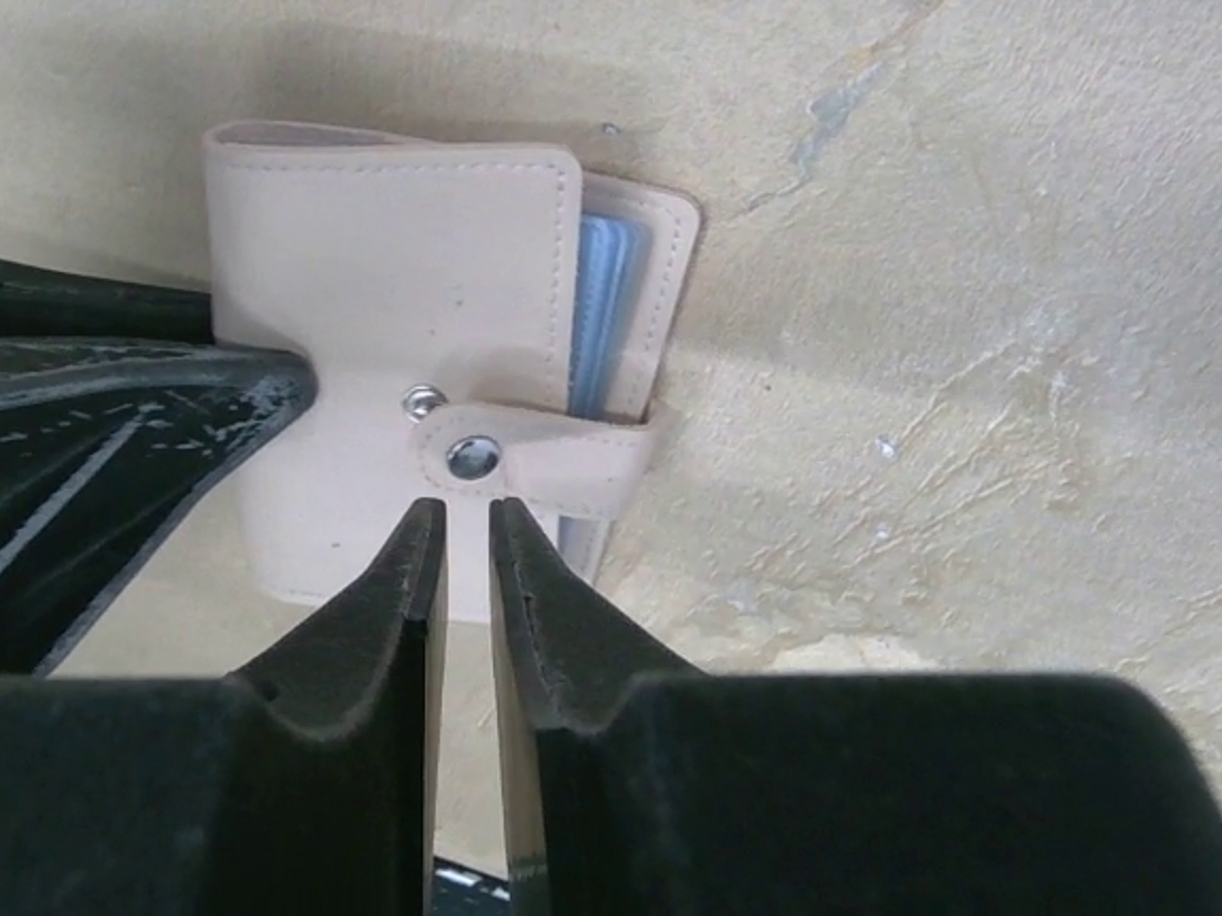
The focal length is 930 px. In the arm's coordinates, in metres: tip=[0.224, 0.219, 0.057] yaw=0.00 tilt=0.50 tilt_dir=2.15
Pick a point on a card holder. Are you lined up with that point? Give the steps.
Card holder: pixel (394, 241)
Spot straight below the gripper: (514, 429)
Offset right in the image ≈ -0.020 m
Offset up in the image ≈ 0.037 m
Image right, in the arm's axes = (cos(yaw), sin(yaw)) = (cos(0.00), sin(0.00)) = (1.000, 0.000)
Image up, in the arm's axes = (-sin(yaw), cos(yaw)) = (0.000, 1.000)
Move = offset right × image right + offset up × image up = -0.020 × (1.000, 0.000) + 0.037 × (0.000, 1.000) = (-0.020, 0.037) m
New position = tip + move = (0.224, 0.219) + (-0.020, 0.037) = (0.204, 0.256) m
Distance to move = √((-0.020)² + 0.037²) = 0.042 m
Lined up (within 0.02 m)? 0.042 ≥ 0.02, so no
